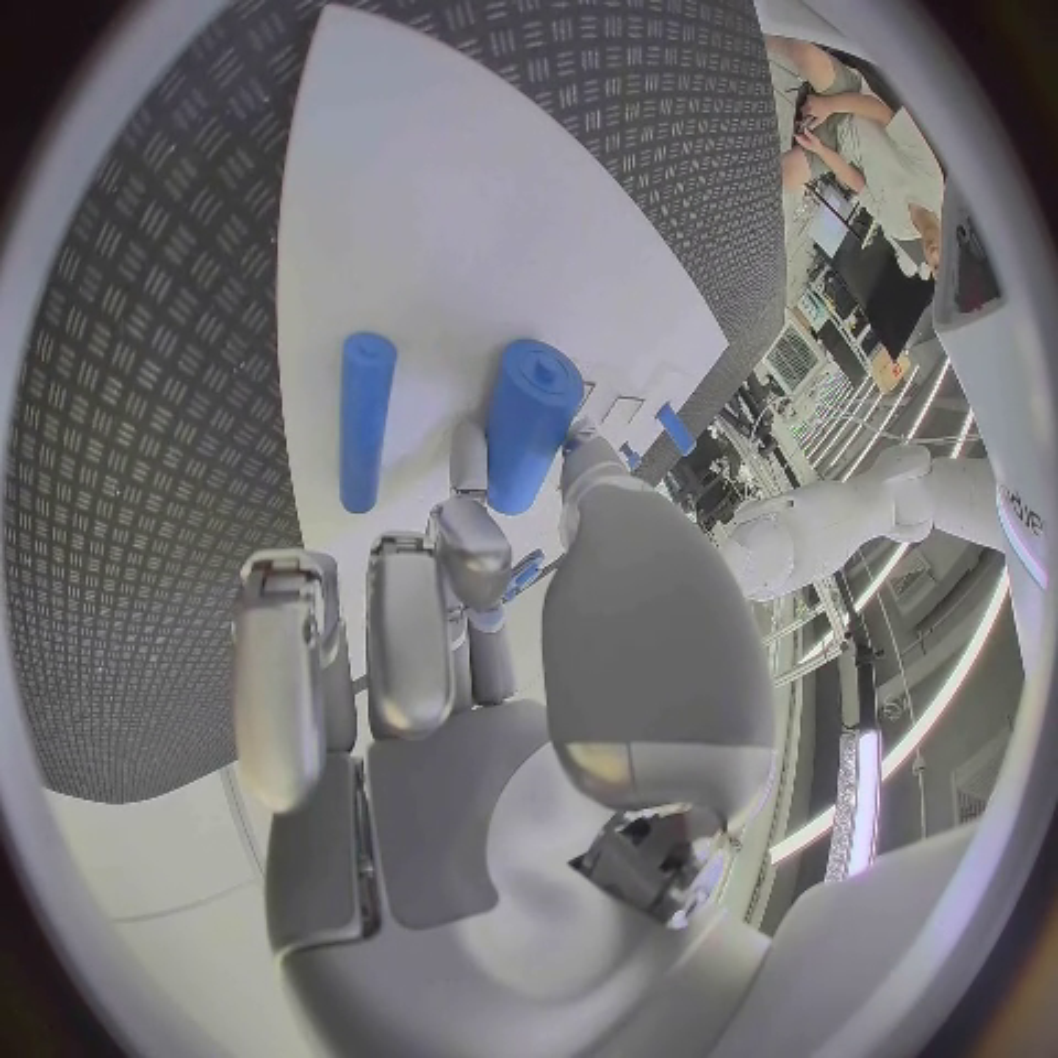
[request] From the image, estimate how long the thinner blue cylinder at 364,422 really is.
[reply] 0.052 meters
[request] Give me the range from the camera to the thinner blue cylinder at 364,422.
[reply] 0.076 meters
